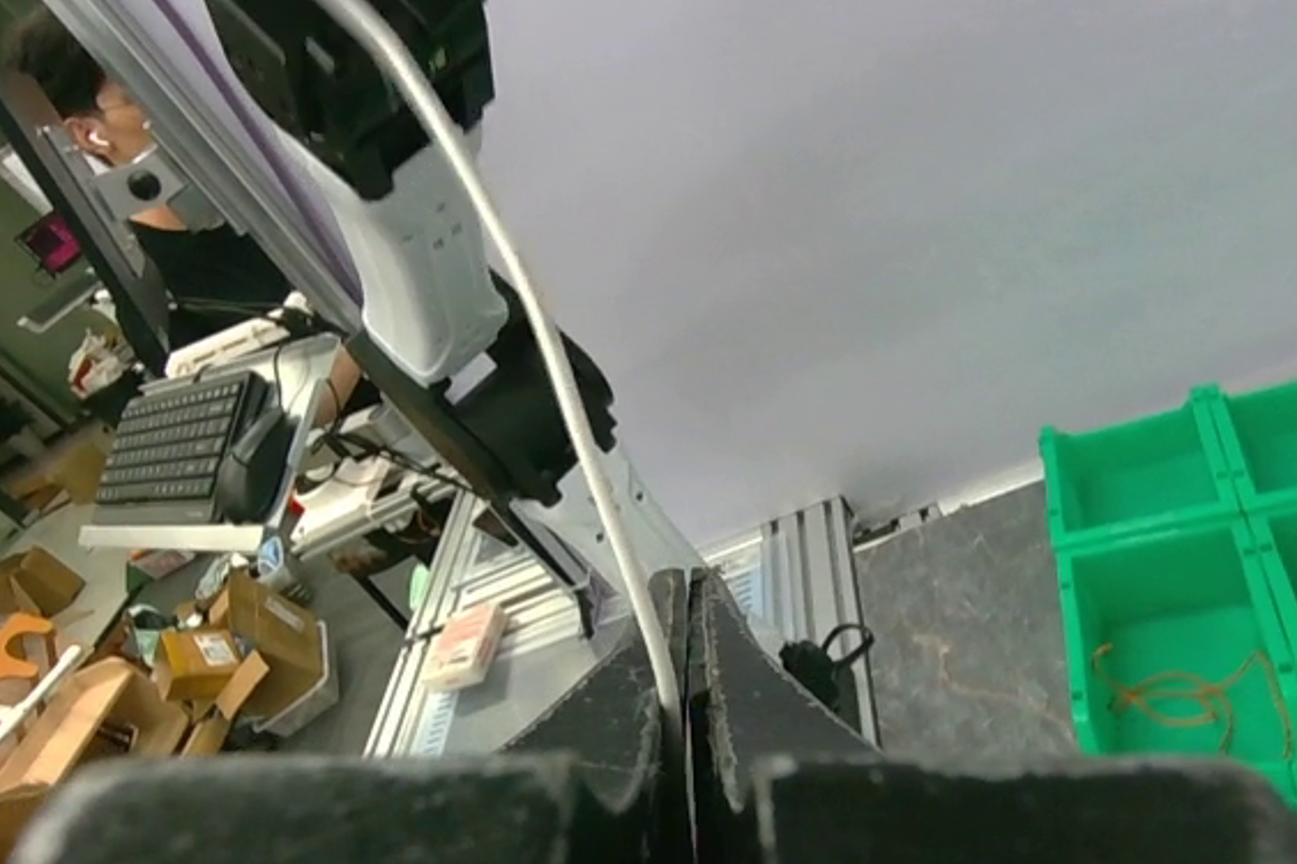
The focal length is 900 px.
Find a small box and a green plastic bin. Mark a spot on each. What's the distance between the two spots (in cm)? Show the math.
Small box: pixel (199, 662), depth: about 243.9 cm
Green plastic bin: pixel (1176, 600), depth: about 63.0 cm
Difference in the image plane: about 174.9 cm
Depth difference = 243.9 - 63.0 = 180.9 cm
Total distance = sqrt(difference in the image plane^2 + depth difference^2) = sqrt(174.9^2 + 180.9^2) = 251.6 cm
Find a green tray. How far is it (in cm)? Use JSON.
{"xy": [1141, 478], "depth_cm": 73.8}
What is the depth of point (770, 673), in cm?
9.9
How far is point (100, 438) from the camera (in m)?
4.572
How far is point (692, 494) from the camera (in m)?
0.935
